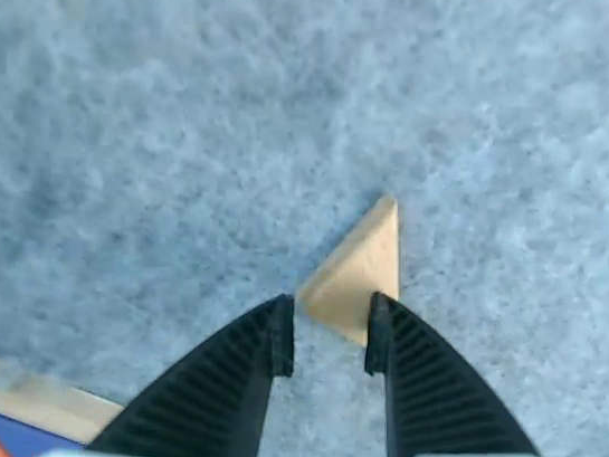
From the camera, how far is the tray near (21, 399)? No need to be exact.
5 inches

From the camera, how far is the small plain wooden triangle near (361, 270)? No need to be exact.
5 inches

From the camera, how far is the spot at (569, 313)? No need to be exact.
5 inches

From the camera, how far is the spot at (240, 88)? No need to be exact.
4 inches

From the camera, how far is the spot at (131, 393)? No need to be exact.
6 inches

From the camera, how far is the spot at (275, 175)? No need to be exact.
5 inches

